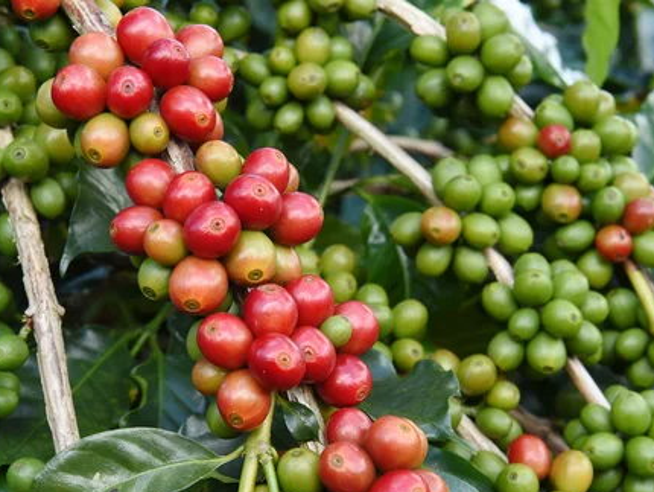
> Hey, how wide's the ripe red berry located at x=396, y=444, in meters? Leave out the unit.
0.015
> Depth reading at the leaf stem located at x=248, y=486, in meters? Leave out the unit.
0.311
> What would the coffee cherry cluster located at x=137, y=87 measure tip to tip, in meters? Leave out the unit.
0.051
